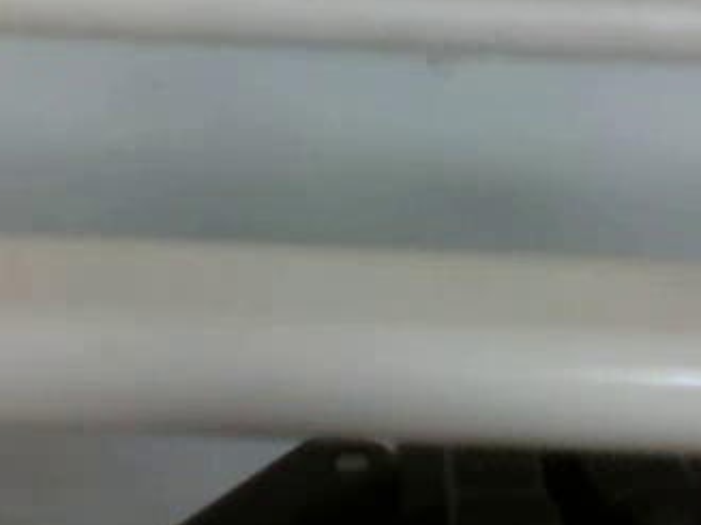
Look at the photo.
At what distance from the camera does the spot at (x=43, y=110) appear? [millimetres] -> 240
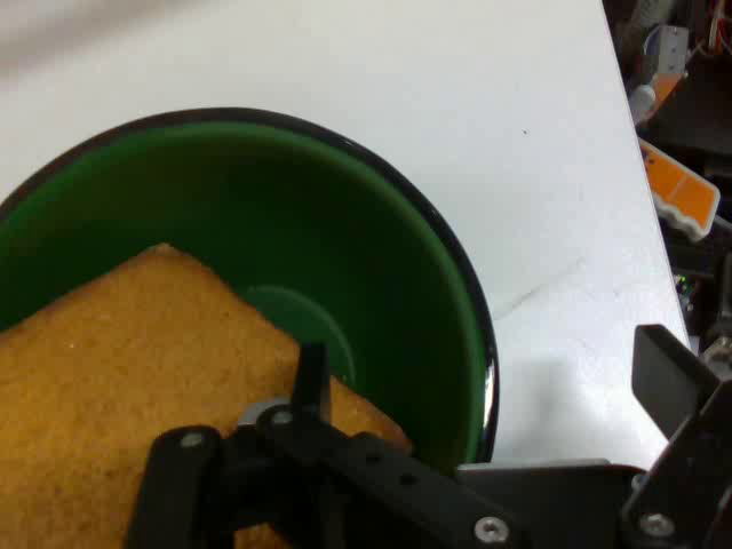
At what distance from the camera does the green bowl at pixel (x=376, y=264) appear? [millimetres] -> 231
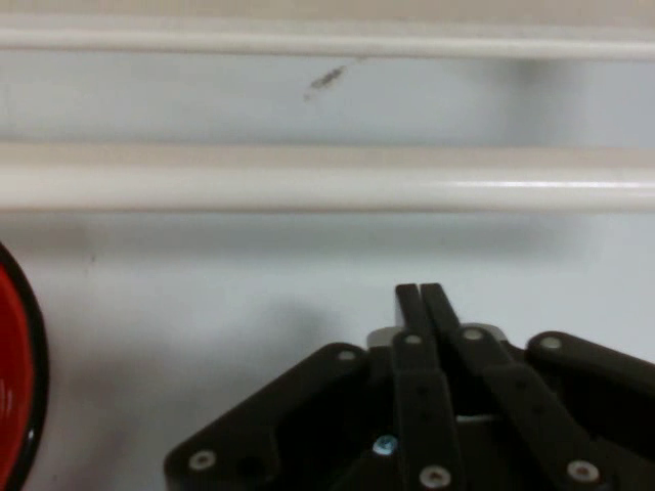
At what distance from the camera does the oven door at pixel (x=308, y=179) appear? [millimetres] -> 172
